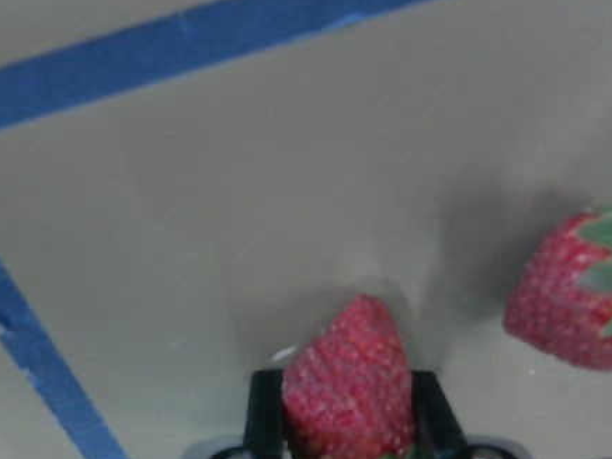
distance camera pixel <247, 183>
Somewhere near 12.2 cm.

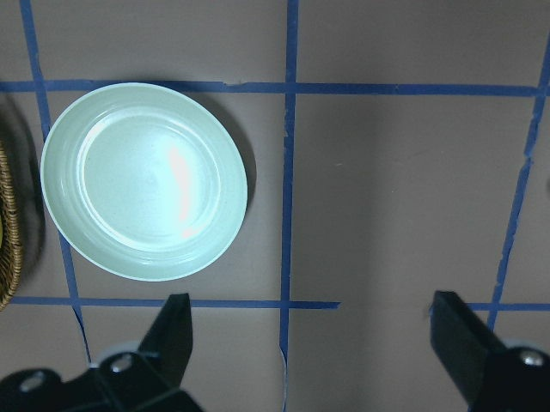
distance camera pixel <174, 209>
Somewhere near 41.1 cm.

